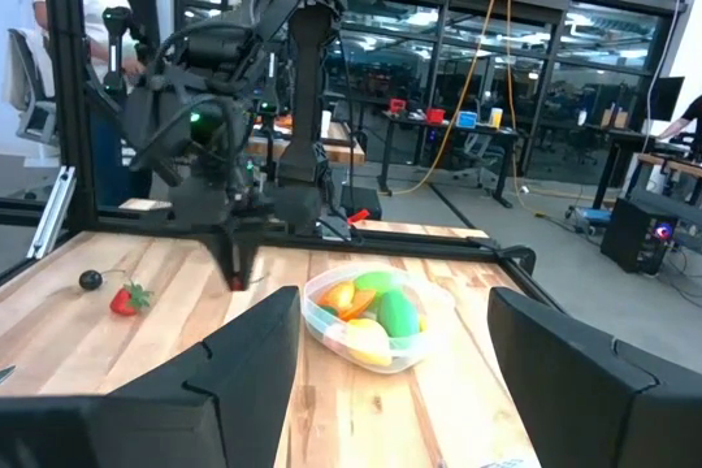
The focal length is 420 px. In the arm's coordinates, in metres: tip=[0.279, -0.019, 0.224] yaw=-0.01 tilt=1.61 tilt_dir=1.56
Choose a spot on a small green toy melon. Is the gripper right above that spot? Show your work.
Small green toy melon: pixel (398, 317)
Where the gripper would land: below the picture
Offset right in the picture ≈ 0.048 m
Offset up in the picture ≈ 0.316 m
Picture right, in the arm's axes = (cos(yaw), sin(yaw)) = (cos(-0.01), sin(-0.01)) = (1.000, -0.010)
Picture up, in the arm's axes = (-sin(yaw), cos(yaw)) = (0.010, 1.000)
Move = offset right × picture right + offset up × picture up = 0.048 × (1.000, -0.010) + 0.316 × (0.010, 1.000) = (0.051, 0.316) m
New position = tip + move = (0.279, -0.019) + (0.051, 0.316) = (0.330, 0.297) m
Length of the move = √(0.051² + 0.316²) = 0.320 m
Lined up (within 0.02 m)? 0.320 ≥ 0.02, so no
